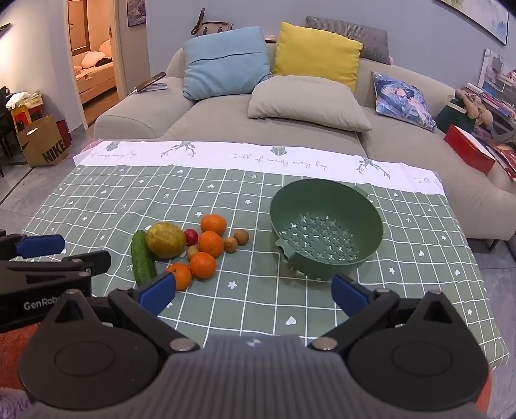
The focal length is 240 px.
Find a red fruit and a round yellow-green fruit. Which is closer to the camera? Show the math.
Red fruit: pixel (190, 234), depth ≈ 41.9 cm
Round yellow-green fruit: pixel (165, 240), depth ≈ 36.9 cm
Compare the depths: 36.9 < 41.9
Closer: round yellow-green fruit
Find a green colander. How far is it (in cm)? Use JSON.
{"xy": [326, 226], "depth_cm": 47.1}
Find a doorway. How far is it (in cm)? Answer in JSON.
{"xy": [84, 55], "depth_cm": 304.5}
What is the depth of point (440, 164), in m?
0.701
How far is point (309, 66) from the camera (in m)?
0.997
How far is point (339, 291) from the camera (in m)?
0.111
